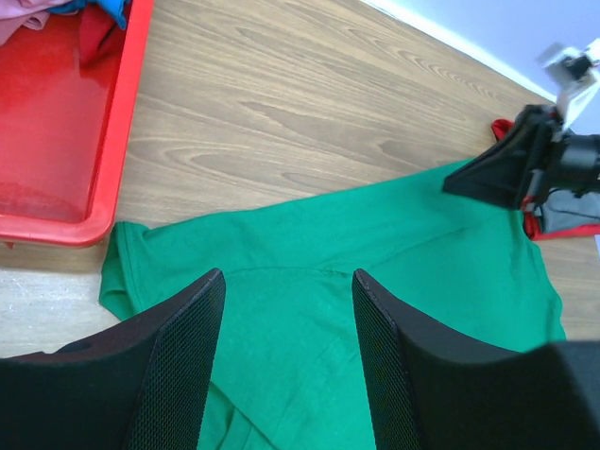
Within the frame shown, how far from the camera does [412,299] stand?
437 mm

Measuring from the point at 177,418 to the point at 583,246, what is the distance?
819 mm

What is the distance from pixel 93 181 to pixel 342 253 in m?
0.245

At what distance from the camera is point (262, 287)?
0.344 metres

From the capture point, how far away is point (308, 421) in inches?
13.16

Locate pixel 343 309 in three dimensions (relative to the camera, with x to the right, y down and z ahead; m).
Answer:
(0.045, 0.088, 0.384)

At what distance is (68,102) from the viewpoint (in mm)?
307

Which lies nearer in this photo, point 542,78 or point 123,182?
point 123,182

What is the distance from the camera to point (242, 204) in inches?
14.29

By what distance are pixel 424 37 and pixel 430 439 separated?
0.665m

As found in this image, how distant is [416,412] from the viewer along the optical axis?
0.215 ft

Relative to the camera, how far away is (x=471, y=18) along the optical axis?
0.615m

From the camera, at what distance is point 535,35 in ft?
2.135

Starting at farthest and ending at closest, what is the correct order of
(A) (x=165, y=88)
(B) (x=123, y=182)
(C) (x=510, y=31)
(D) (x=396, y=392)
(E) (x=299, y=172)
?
(C) (x=510, y=31)
(E) (x=299, y=172)
(A) (x=165, y=88)
(B) (x=123, y=182)
(D) (x=396, y=392)

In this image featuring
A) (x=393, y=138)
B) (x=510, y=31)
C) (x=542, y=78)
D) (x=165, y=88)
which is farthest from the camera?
(x=542, y=78)

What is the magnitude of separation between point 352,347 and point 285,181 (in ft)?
0.610

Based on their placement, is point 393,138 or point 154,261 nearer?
point 154,261

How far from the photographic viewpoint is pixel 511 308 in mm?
525

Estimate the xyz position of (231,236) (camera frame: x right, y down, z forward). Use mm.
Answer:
(-62, 11, 340)

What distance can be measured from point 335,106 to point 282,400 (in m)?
0.337

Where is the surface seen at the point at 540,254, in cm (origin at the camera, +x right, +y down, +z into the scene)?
(38.7, 4.8, 58.9)

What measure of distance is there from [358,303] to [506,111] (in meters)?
0.694

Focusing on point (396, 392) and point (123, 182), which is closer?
point (396, 392)
